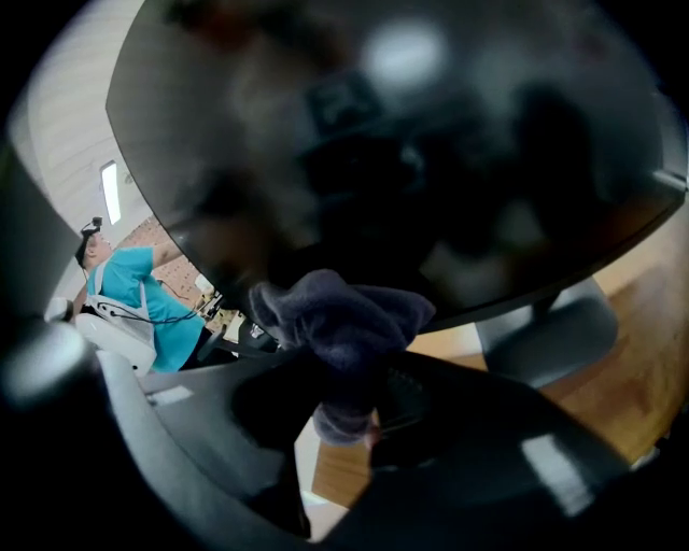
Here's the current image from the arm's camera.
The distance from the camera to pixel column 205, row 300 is 237.4 centimeters.
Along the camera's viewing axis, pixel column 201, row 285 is 211.6 centimeters out.
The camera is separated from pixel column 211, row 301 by 235.7 centimeters.
